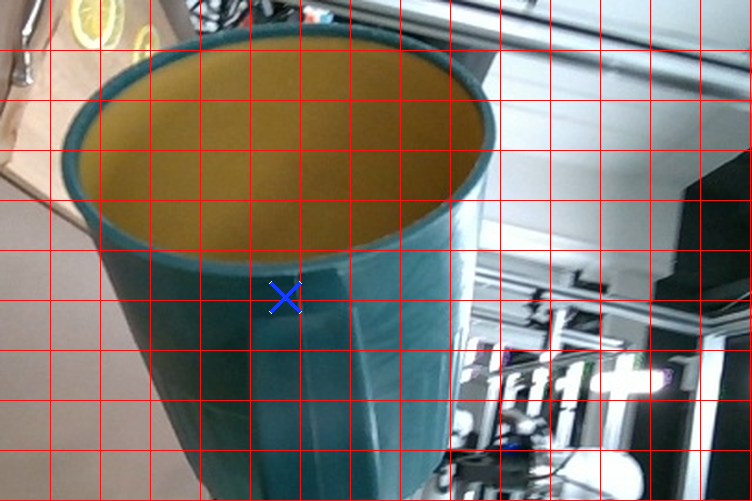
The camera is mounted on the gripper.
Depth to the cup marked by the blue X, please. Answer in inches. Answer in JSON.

{"estimate_in": 4.3}

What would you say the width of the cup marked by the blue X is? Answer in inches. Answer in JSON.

{"estimate_in": 2.6}

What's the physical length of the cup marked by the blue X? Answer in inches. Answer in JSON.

{"estimate_in": 4.3}

